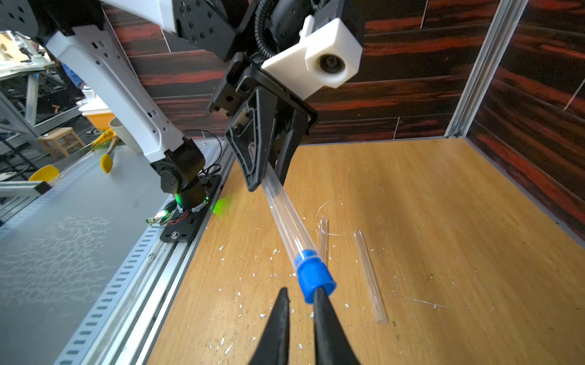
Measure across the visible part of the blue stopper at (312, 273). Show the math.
Physical size ≈ 1.5 cm
Edge pixels: (298, 281), (327, 267)
Size in the image = √((327 - 298)² + (281 - 267)²) = 32 px
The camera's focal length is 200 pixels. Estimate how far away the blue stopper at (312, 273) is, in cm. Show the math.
Distance = focal length × physical size / size in the image = 200 × 1.5 / 32 = 9.4 cm
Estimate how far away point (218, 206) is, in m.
0.509
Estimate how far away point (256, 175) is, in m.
0.168
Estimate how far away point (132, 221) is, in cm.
49.5
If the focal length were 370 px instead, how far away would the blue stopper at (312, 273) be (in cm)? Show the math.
Distance = focal length × physical size / size in the image = 370 × 1.5 / 32 = 17.3 cm
